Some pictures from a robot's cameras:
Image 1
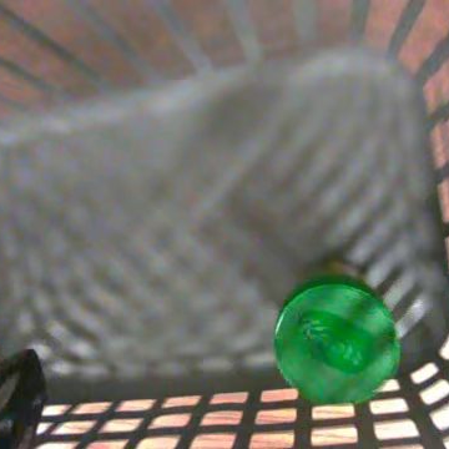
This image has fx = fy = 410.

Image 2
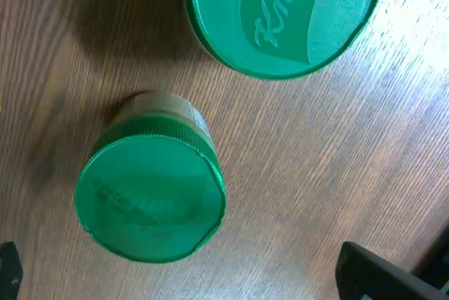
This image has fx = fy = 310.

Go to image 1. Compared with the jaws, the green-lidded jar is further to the right in the image.
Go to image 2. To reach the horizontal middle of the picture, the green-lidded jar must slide right.
